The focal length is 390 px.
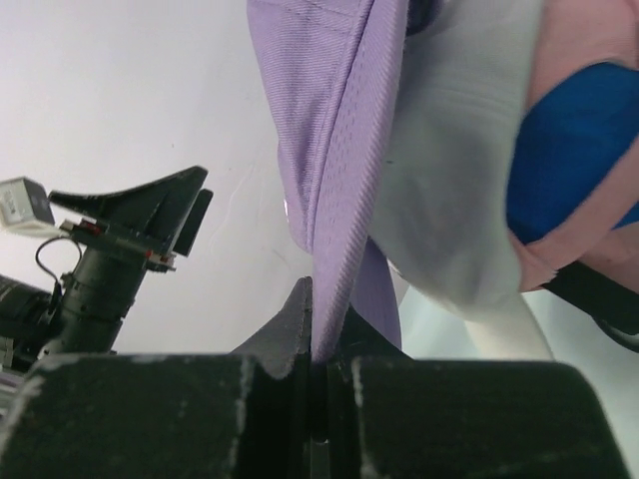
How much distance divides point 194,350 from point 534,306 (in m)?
0.589

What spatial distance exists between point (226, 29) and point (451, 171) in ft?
1.820

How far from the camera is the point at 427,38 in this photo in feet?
0.552

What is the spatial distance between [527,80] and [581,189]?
5.0 cm

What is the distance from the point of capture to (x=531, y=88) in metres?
0.158

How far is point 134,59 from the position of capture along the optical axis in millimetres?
588

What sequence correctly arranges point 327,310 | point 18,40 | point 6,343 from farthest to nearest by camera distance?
point 18,40 > point 6,343 > point 327,310

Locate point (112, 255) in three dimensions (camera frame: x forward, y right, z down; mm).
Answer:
(337, -184, 12)

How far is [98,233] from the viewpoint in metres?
0.330

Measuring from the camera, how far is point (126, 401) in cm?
3.2

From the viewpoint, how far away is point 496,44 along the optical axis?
158 millimetres

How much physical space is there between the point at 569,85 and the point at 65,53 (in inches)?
26.63

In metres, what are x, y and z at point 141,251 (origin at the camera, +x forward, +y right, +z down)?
(0.336, -0.158, 0.009)

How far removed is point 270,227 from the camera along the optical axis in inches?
27.07

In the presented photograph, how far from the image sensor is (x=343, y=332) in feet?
0.300

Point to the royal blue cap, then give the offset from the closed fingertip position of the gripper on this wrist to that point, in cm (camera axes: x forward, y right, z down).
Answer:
(568, 168), offset (1.0, 10.2, -4.7)

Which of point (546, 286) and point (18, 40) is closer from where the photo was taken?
point (546, 286)

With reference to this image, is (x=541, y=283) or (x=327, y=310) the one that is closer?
(x=327, y=310)
